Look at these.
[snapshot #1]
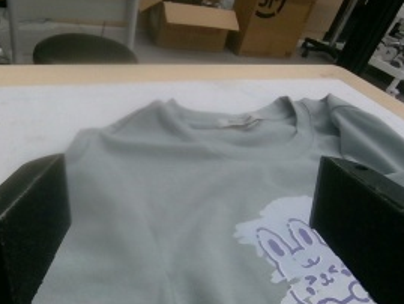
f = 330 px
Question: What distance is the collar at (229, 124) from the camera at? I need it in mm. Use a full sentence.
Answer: Along the camera's viewing axis, the collar at (229, 124) is 348 millimetres out.

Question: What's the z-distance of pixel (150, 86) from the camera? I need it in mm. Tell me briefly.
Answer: Along the camera's viewing axis, pixel (150, 86) is 380 millimetres out.

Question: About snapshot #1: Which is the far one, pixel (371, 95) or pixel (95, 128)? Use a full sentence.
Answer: Of pixel (371, 95) and pixel (95, 128), the more remote from the camera is pixel (371, 95).

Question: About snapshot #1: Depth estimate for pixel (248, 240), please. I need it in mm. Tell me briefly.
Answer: Pixel (248, 240) lies at roughly 233 millimetres from the camera.

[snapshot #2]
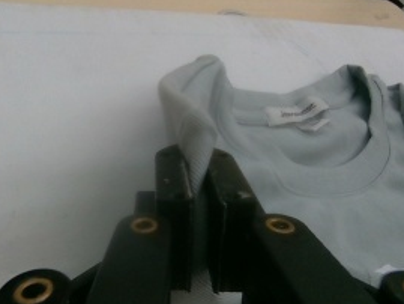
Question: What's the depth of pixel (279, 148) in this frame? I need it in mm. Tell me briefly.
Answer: Along the camera's viewing axis, pixel (279, 148) is 199 millimetres out.

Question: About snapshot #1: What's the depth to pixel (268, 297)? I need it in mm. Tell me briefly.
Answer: Pixel (268, 297) is at a depth of 201 millimetres.

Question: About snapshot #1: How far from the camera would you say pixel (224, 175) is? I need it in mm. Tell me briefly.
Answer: In camera coordinates, pixel (224, 175) has a depth of 284 millimetres.

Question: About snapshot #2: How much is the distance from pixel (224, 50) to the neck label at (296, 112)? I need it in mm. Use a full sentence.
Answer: The distance of pixel (224, 50) from the neck label at (296, 112) is about 68 millimetres.

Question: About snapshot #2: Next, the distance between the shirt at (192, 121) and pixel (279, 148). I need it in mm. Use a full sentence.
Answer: distance from the shirt at (192, 121) to pixel (279, 148) is roughly 94 millimetres

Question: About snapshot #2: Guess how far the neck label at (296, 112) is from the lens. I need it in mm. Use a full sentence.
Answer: The image puts the neck label at (296, 112) at a depth of 224 millimetres.

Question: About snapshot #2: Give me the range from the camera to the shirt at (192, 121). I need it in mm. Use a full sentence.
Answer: Judging by eye, the shirt at (192, 121) is 119 millimetres from the camera.

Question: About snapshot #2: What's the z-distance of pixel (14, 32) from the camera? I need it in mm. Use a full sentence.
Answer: From where the picture was taken, pixel (14, 32) is about 170 millimetres away.

